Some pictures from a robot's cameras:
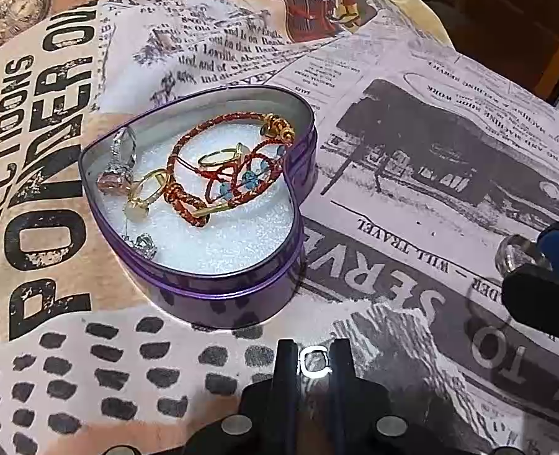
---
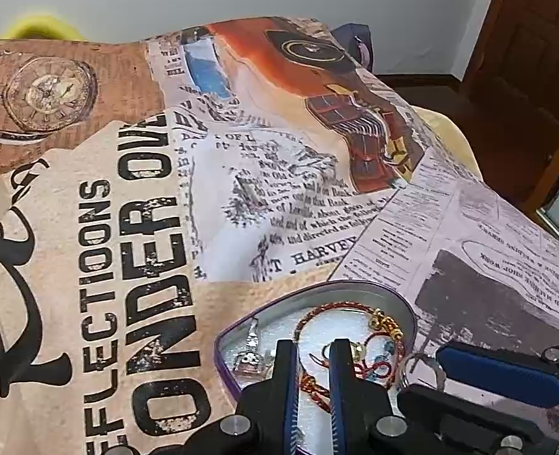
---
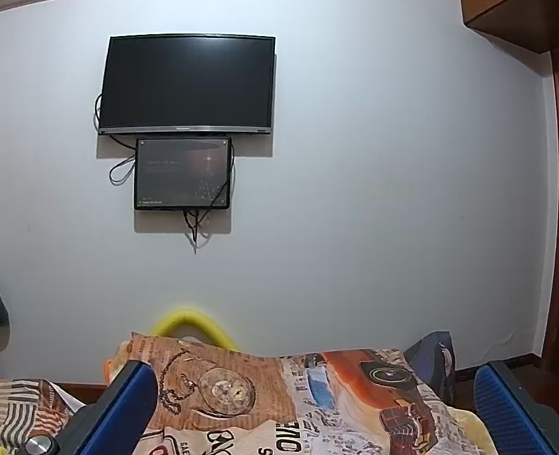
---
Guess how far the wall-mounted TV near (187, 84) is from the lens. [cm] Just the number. 146.3
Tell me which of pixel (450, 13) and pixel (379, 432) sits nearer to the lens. pixel (379, 432)
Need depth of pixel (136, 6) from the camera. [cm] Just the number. 146.1
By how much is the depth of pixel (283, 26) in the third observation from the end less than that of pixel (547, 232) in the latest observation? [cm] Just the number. 163.7
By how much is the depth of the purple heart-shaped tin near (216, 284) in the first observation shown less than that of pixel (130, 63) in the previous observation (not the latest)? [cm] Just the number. 43.1
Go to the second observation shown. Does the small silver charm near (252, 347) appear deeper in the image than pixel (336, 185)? No
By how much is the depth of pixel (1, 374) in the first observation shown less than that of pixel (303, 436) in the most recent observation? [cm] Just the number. 45.9
